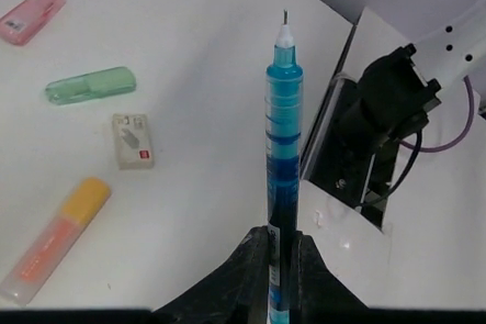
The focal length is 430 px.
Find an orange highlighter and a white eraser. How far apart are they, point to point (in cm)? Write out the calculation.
Orange highlighter: at (85, 201), depth ≈ 36.5 cm
White eraser: at (131, 130), depth ≈ 41.5 cm
Offset in the image plane ≈ 7.1 cm
Depth offset = 41.5 - 36.5 = 5.0 cm
Distance = sqrt(offset in the image plane^2 + depth offset^2) = sqrt(7.1^2 + 5.0^2) = 8.7 cm
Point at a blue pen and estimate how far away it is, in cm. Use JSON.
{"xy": [282, 97], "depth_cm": 10.4}
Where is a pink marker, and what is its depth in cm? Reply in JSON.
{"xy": [21, 24], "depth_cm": 40.6}
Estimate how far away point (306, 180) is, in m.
0.505
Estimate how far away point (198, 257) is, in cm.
41.1
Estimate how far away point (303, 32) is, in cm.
63.1
